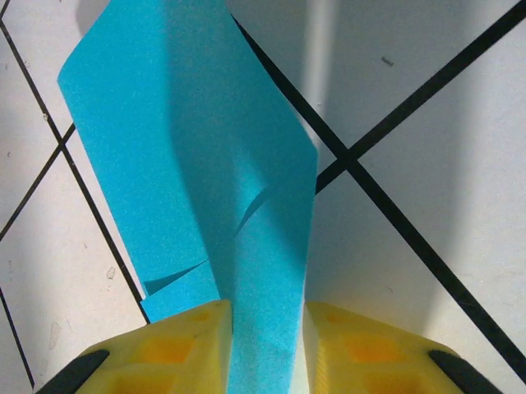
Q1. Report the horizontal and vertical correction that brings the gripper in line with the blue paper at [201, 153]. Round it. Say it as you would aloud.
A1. two centimetres left, four centimetres up

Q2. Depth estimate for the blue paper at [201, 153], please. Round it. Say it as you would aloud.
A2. eleven centimetres

